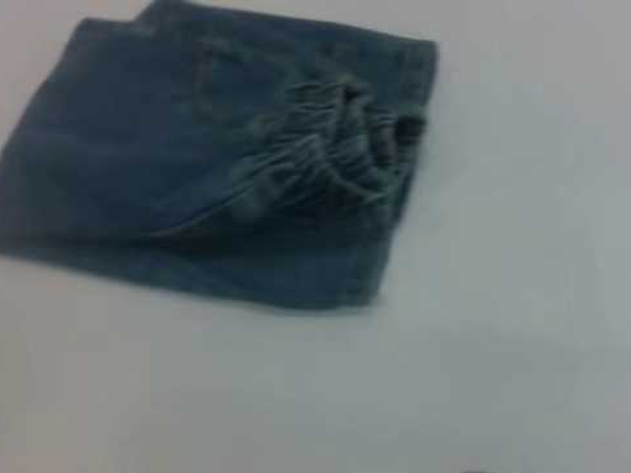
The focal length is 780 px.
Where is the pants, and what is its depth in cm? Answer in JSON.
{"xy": [206, 168], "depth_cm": 48.6}
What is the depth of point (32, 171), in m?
0.509
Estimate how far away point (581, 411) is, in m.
0.450
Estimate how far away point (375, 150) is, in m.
0.501
